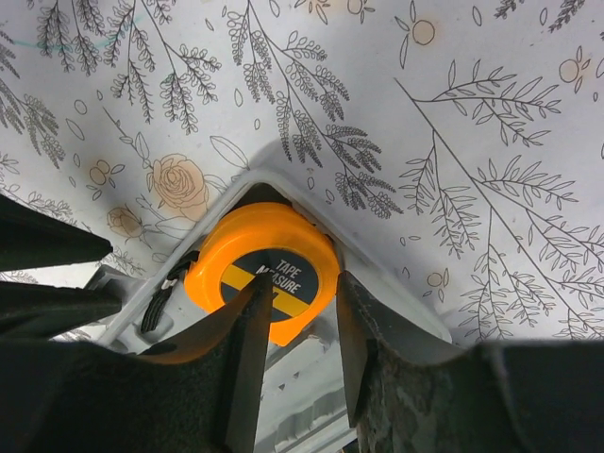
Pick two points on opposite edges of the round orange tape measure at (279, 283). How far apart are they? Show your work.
True size: about 5.7 cm
Opposite edges: (212, 230), (317, 314)
Size in pixels = sqrt((317 - 212)^2 + (314 - 230)^2) = 134 px
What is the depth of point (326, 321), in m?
0.186
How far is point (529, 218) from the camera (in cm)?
15.9
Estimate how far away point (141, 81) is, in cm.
15.8
